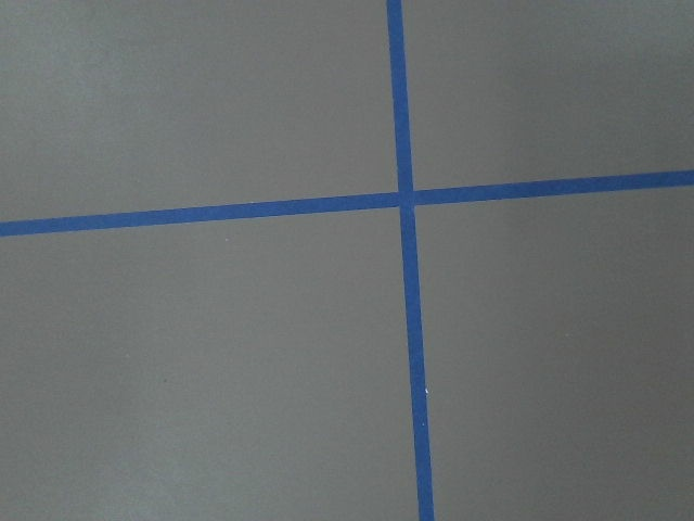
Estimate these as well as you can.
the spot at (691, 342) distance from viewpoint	32.3 centimetres
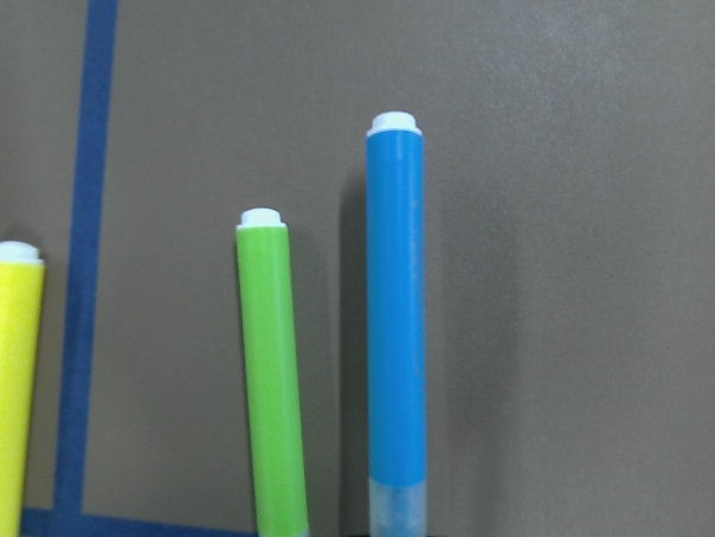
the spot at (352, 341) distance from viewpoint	17.4 centimetres
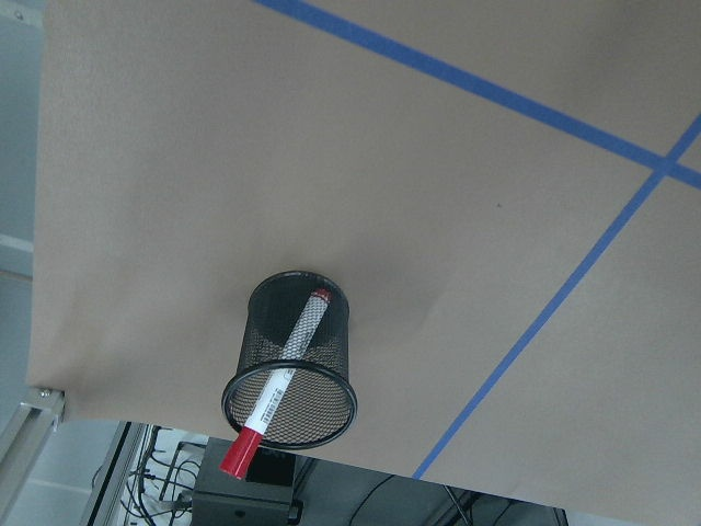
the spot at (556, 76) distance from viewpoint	31.3 centimetres
